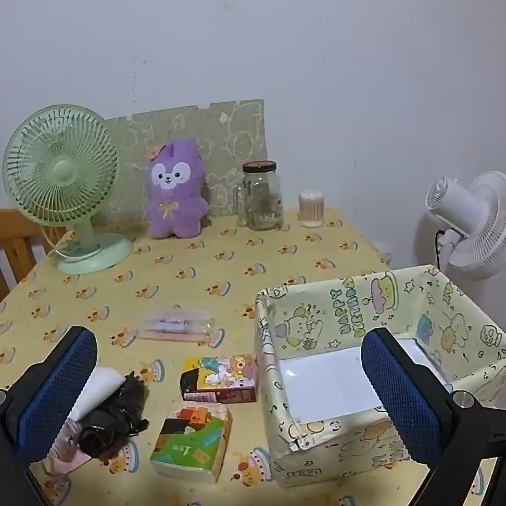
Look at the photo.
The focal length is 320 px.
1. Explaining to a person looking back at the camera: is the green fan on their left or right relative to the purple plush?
right
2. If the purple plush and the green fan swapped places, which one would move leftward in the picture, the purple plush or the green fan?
the purple plush
